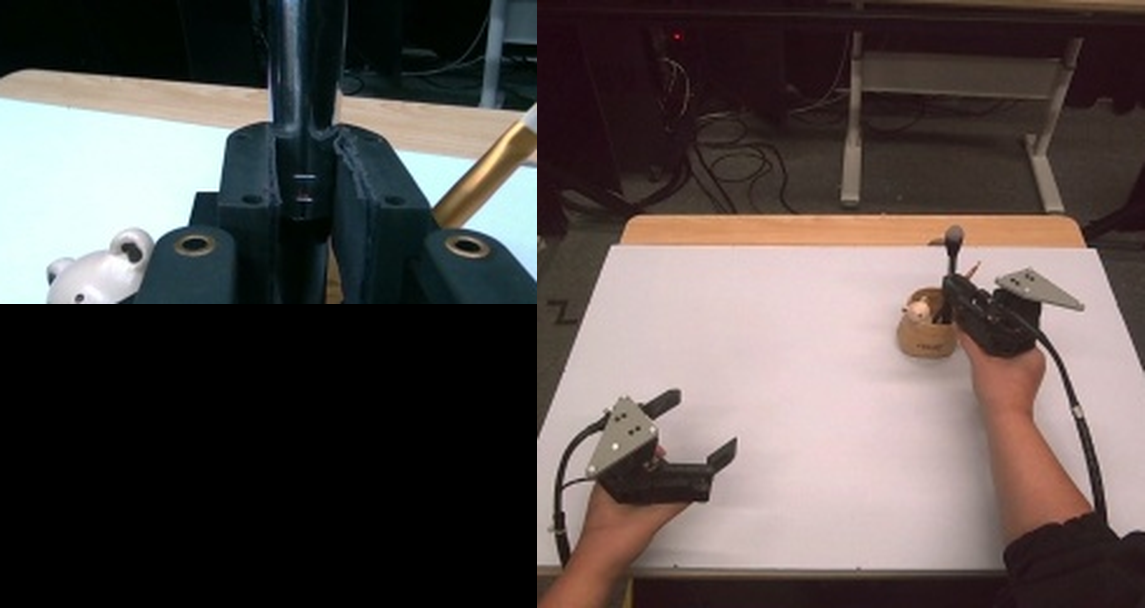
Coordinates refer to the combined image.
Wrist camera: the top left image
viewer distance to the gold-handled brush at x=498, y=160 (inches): 4
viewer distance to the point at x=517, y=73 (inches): 71
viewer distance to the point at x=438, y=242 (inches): 3
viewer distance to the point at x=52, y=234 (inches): 11
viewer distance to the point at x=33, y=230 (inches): 12
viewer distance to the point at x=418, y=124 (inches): 14
